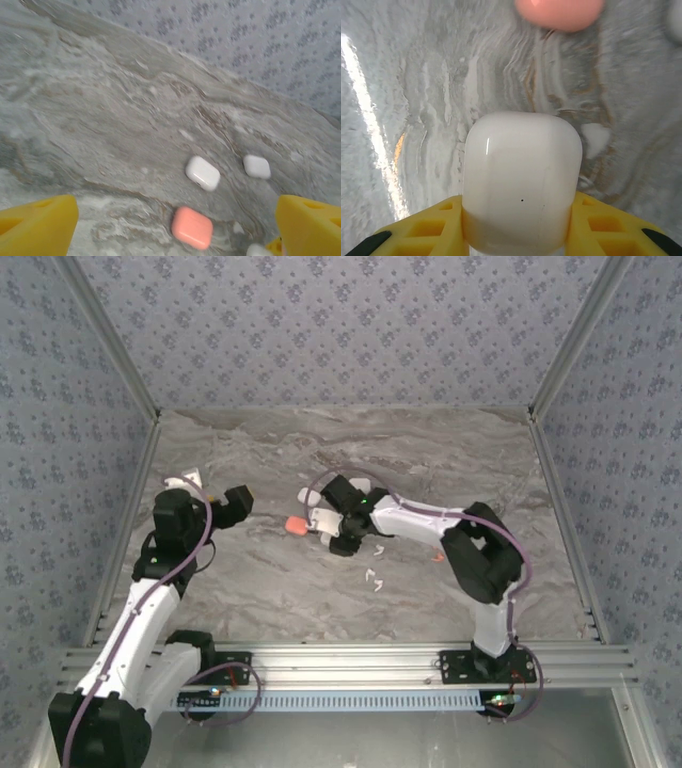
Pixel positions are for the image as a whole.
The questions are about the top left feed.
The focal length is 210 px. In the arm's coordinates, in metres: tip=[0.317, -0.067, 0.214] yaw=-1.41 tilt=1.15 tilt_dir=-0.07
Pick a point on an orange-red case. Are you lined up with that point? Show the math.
Orange-red case: pixel (193, 227)
Spot straight below the gripper: (98, 255)
Error right in the image ~ 0.115 m
Error up in the image ~ 0.036 m
Image right, in the arm's axes = (cos(yaw), sin(yaw)) = (cos(-1.41), sin(-1.41)) = (0.160, -0.987)
Image up, in the arm's axes = (-sin(yaw), cos(yaw)) = (0.987, 0.160)
Move = error right * image right + error up * image up = 0.115 * (0.160, -0.987) + 0.036 * (0.987, 0.160) = (0.054, -0.108) m
Goal = tip + move = (0.317, -0.067) + (0.054, -0.108) = (0.371, -0.175) m
Distance to move = sqrt(0.054**2 + (-0.108)**2) = 0.121 m
Lined up (within 0.02 m)? 0.121 >= 0.02, so no
